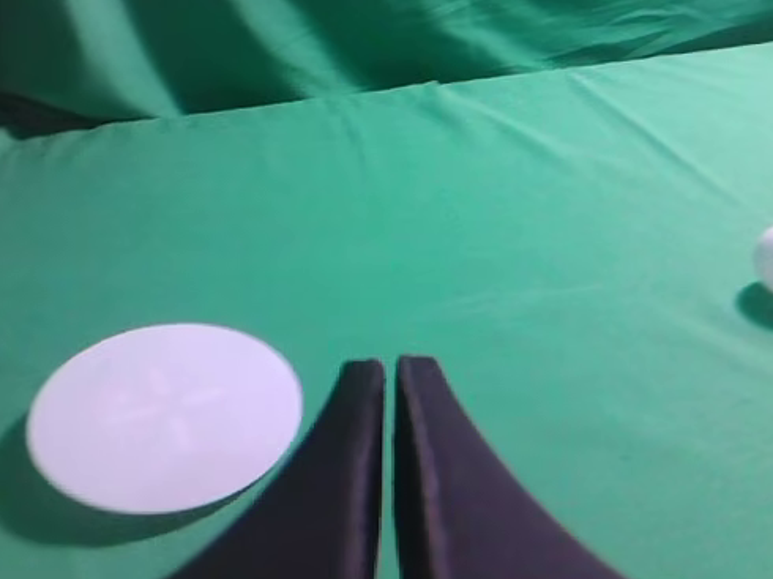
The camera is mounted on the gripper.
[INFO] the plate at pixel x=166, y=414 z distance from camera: 354 millimetres.
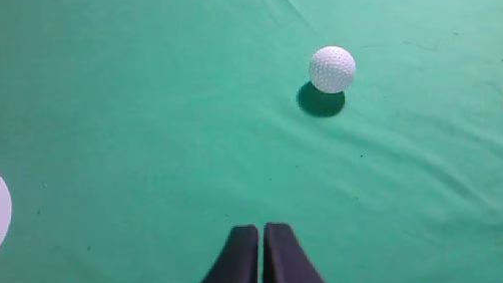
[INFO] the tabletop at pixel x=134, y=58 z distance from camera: 446 millimetres.
